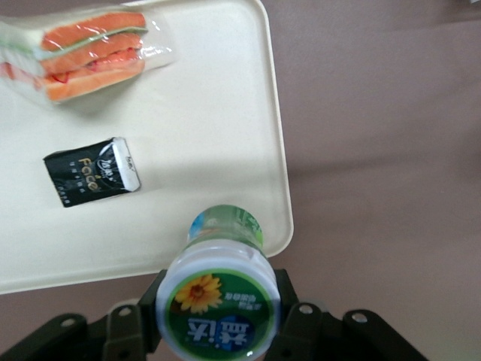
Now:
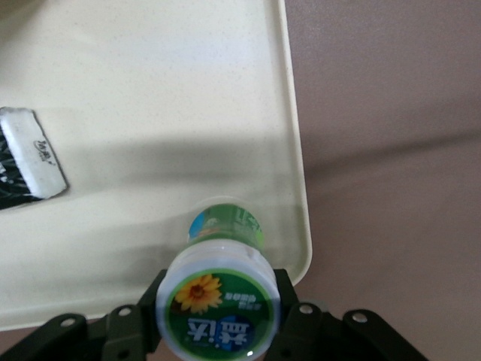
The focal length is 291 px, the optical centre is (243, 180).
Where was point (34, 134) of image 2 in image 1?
[125, 153]
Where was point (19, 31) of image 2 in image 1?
[122, 93]
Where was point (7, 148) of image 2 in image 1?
[115, 161]
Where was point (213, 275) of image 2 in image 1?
moved
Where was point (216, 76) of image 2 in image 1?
[235, 119]
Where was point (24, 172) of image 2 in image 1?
[122, 175]
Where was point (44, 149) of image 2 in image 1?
[129, 161]
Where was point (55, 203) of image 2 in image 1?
[132, 195]
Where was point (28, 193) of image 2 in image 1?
[123, 187]
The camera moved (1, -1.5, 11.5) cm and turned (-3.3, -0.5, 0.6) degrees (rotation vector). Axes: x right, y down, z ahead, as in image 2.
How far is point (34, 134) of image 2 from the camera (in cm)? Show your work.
Match in image 1: (125, 153)
Lens distortion: small
With the camera's turn undone = (125, 153) rotated by (3.3, 0.5, -0.6) degrees = (127, 137)
Parallax in x = 127 - 34 = 93 px
Pixels from centre = 127 - 243 = -116 px
Depth = (focal length × move right - pixels from centre × move ahead) / parallax = (291 × 1 - (-116) × 11.5) / 93 = (291 - (-1334)) / 93 = 1625 / 93 = 17.5 cm
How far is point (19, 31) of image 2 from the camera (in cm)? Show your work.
Match in image 1: (122, 93)
Lens distortion: small
With the camera's turn undone = (122, 93) rotated by (3.3, 0.5, -0.6) degrees = (122, 76)
Parallax in x = 122 - 19 = 103 px
Pixels from centre = 122 - 243 = -121 px
Depth = (focal length × move right - pixels from centre × move ahead) / parallax = (291 × 1 - (-121) × 11.5) / 103 = (291 - (-1391.5)) / 103 = 1682.5 / 103 = 16.3 cm
